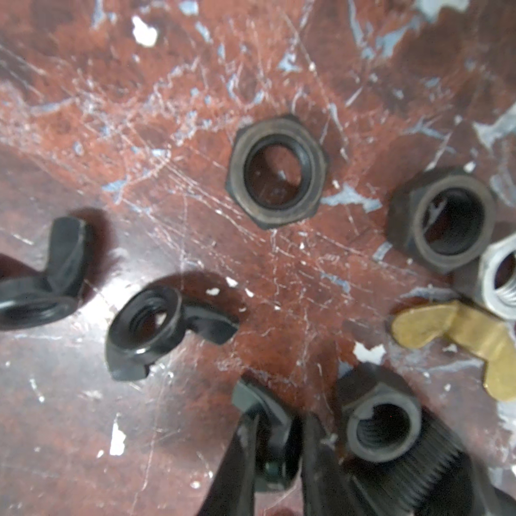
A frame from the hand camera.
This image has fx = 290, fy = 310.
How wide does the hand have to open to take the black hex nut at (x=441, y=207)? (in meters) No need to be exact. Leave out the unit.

0.03

